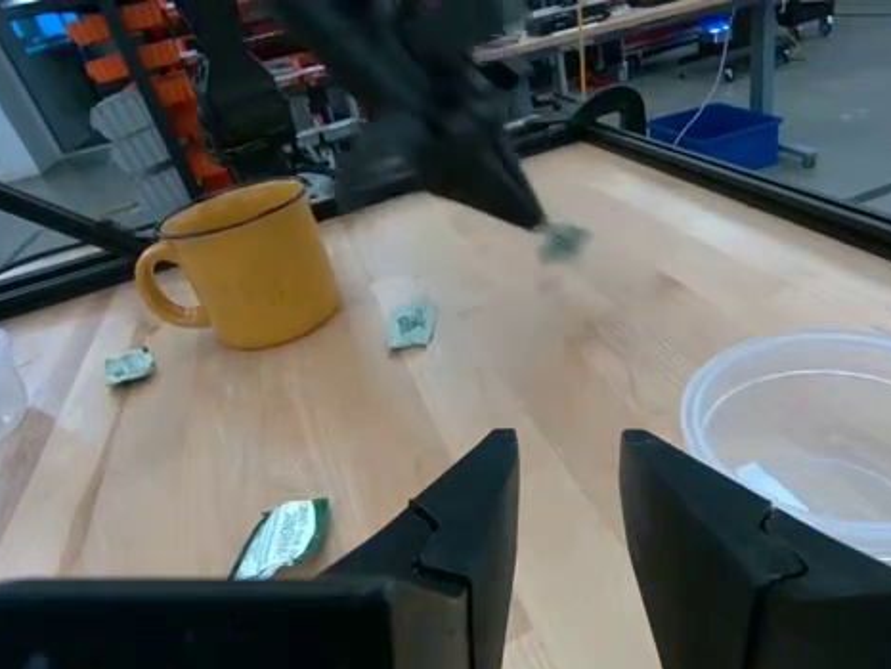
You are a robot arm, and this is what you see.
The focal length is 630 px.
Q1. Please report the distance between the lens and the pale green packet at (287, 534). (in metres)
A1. It's 0.282 m away.

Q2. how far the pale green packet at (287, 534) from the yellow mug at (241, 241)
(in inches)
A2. That's roughly 8.3 in.

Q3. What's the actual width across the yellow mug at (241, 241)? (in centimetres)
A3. 14.0 cm or so.

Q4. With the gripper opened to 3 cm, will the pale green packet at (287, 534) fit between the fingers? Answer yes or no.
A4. No

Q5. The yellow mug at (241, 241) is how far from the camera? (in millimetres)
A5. Approximately 406 mm.

